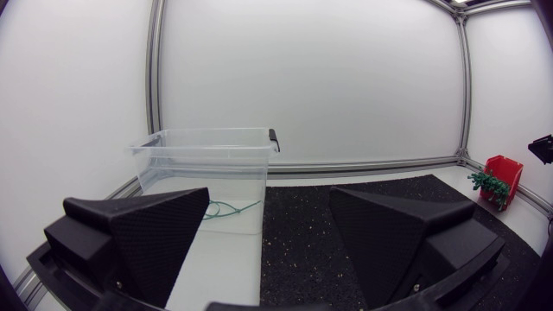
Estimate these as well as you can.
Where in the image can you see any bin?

(207, 155)

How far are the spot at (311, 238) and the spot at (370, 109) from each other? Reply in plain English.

It comes to 483 millimetres.

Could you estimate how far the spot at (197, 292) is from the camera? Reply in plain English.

I'd estimate 198 millimetres.

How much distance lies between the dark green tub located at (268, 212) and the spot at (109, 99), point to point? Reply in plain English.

I can't find the dark green tub in this picture.

